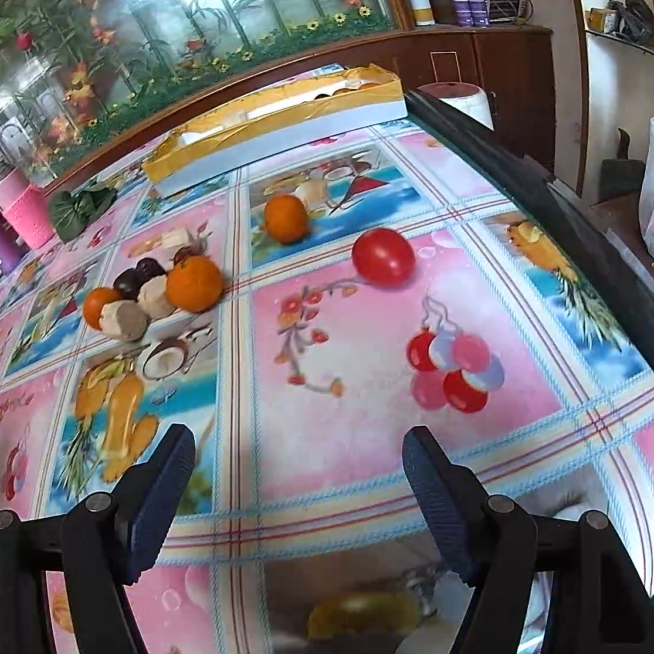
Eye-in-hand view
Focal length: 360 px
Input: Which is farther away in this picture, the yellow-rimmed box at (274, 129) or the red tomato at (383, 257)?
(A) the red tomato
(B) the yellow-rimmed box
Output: (B)
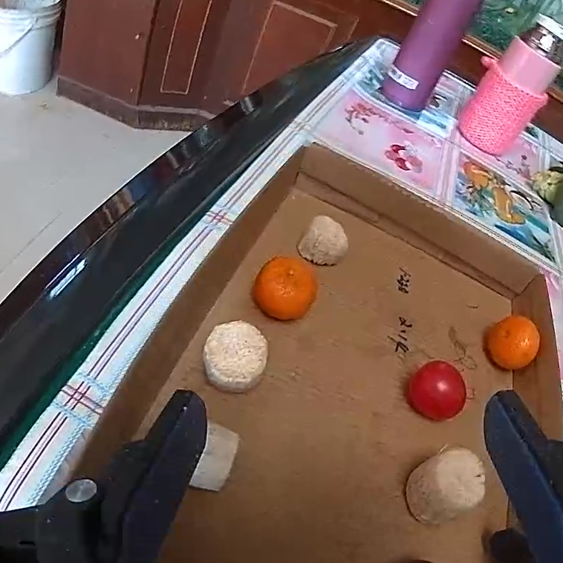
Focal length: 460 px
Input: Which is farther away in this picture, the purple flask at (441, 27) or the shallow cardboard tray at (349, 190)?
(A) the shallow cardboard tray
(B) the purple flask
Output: (B)
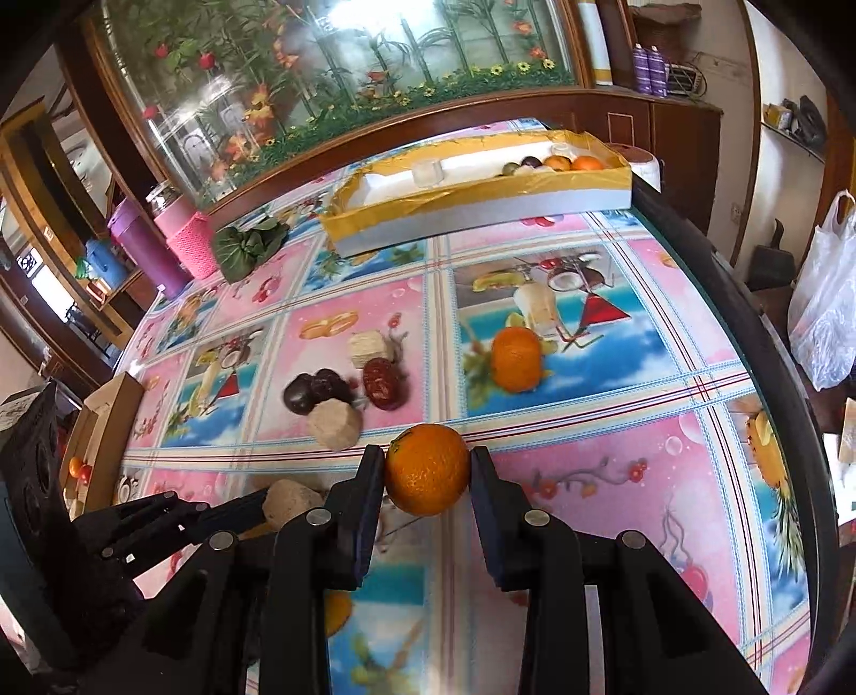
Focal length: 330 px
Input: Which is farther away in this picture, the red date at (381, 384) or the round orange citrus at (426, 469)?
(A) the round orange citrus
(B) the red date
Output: (B)
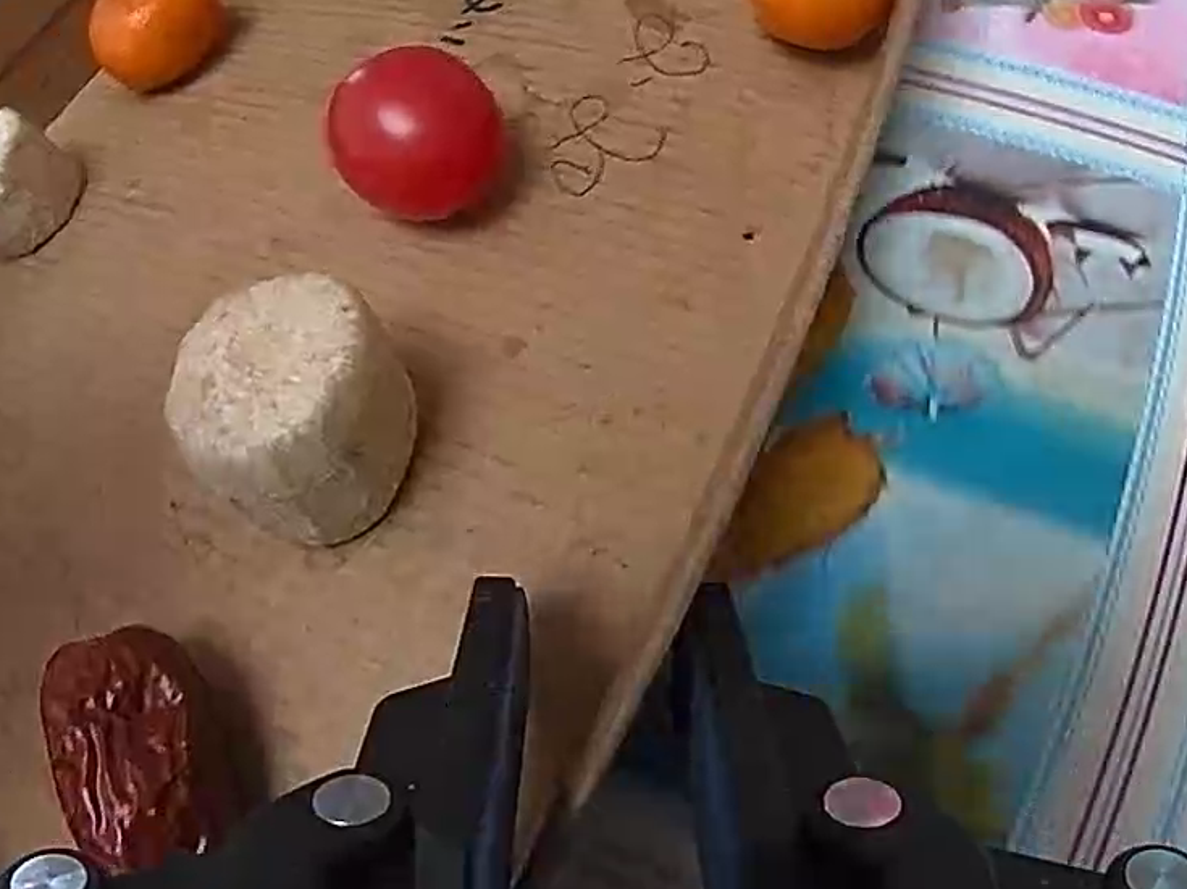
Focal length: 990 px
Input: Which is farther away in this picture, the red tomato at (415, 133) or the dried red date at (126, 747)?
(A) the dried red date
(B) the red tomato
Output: (B)
